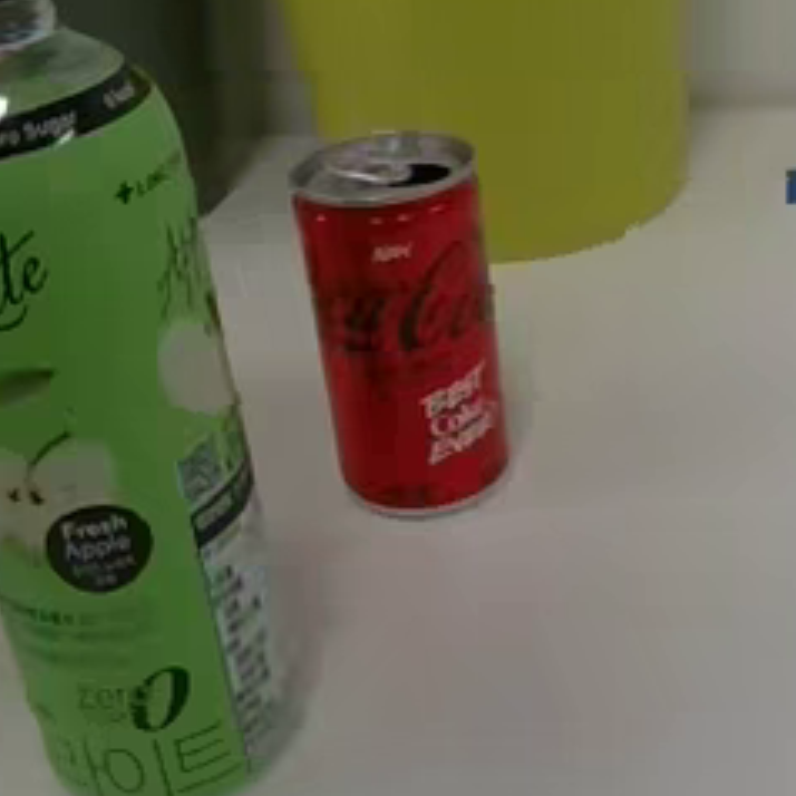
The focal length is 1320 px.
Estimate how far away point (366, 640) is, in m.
0.343
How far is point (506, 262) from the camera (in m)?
0.536
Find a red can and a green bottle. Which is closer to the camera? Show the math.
Red can: at (399, 279), depth ≈ 35.2 cm
Green bottle: at (41, 235), depth ≈ 23.6 cm
Depths: 23.6 < 35.2
Closer to the camera: green bottle
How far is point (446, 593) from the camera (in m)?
0.355
